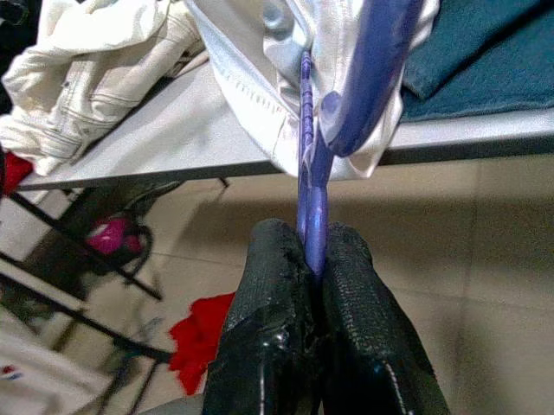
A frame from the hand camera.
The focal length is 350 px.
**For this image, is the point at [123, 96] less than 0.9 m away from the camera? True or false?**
True.

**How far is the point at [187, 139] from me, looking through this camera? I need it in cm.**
About 40.4 cm from the camera.

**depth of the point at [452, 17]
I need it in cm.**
It's 24.7 cm away.

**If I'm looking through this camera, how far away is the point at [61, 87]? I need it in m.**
Depth: 0.573 m.

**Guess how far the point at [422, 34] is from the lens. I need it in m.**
I'd say 0.250 m.

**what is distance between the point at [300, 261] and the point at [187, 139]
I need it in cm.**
Best guess: 36.2 cm.

